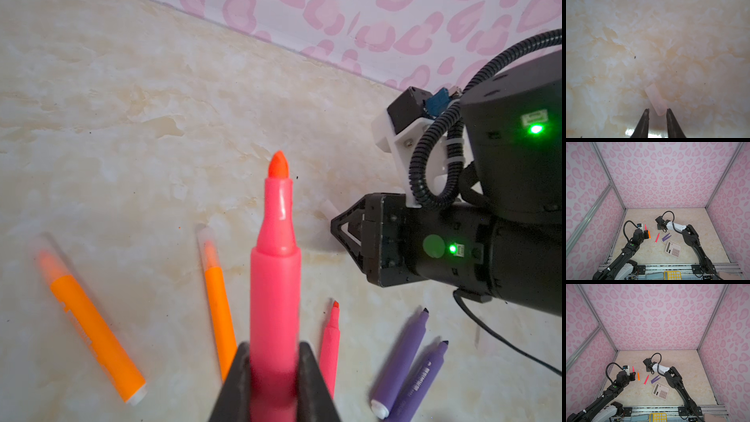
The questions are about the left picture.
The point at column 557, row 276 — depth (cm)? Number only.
13.5
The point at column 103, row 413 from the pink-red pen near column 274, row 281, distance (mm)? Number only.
187
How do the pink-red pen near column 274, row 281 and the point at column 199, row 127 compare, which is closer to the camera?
pink-red pen near column 274, row 281
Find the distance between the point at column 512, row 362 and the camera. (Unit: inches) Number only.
13.0
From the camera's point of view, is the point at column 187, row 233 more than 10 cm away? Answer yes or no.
Yes
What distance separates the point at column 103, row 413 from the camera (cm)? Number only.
17.4
